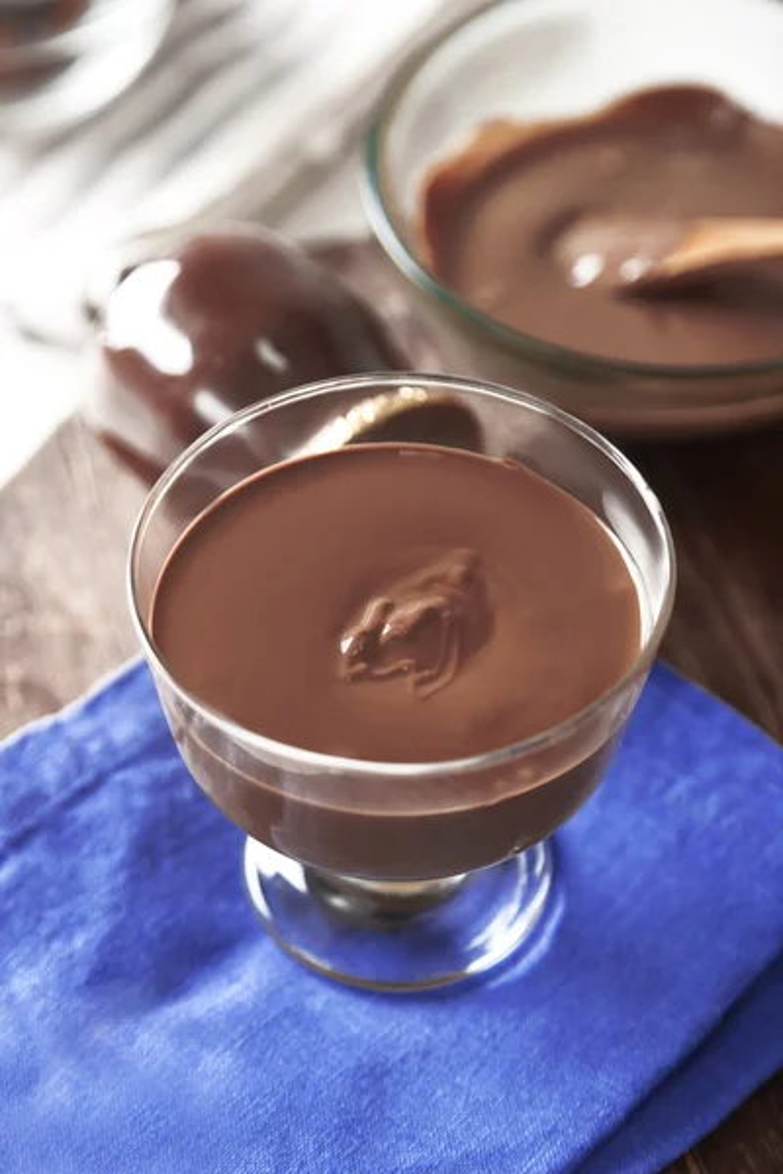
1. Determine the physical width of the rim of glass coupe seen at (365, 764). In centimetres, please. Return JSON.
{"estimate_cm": 8.8}
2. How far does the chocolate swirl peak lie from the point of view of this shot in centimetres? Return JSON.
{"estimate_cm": 37.9}
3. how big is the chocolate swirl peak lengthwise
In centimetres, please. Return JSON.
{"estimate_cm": 3.0}
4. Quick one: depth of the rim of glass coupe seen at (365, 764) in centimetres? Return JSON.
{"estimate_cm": 35.1}
